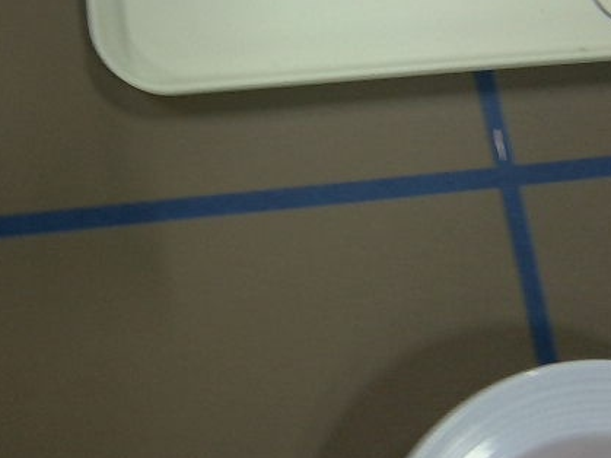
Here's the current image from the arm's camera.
**Along the viewing direction, how far away is the surface at x=309, y=340?**
The distance from the camera to the surface at x=309, y=340 is 31.2 centimetres.

**How distant is the surface at x=146, y=451 from the surface at x=309, y=340?**
Measured point to point, the surface at x=309, y=340 and the surface at x=146, y=451 are 8.6 centimetres apart.

**How far apart, point to point, are the surface at x=607, y=439 and the surface at x=492, y=185?**
The Euclidean distance from the surface at x=607, y=439 to the surface at x=492, y=185 measures 11.9 centimetres.

**I'd like the distance from the camera to the surface at x=322, y=334.**
From where the picture was taken, the surface at x=322, y=334 is about 31.4 centimetres away.

**how far between the surface at x=322, y=334 and the surface at x=99, y=282**
The distance from the surface at x=322, y=334 to the surface at x=99, y=282 is 10.4 centimetres.

**Estimate depth: the surface at x=146, y=451.**
Seen from the camera, the surface at x=146, y=451 lies at a depth of 29.8 centimetres.

**i need the depth for the surface at x=492, y=185**
In camera coordinates, the surface at x=492, y=185 has a depth of 33.4 centimetres.

